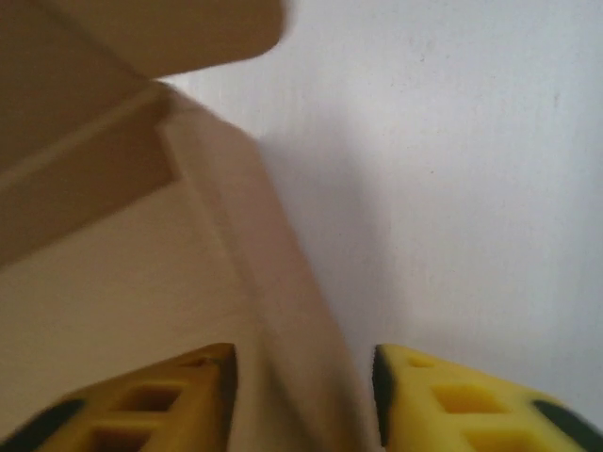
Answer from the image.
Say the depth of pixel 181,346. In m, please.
0.119
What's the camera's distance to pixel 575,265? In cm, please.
10.2
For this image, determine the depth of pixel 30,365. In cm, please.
13.2
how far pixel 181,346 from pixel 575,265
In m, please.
0.121
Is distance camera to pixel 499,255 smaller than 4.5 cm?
nope
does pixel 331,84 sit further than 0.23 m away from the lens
nope
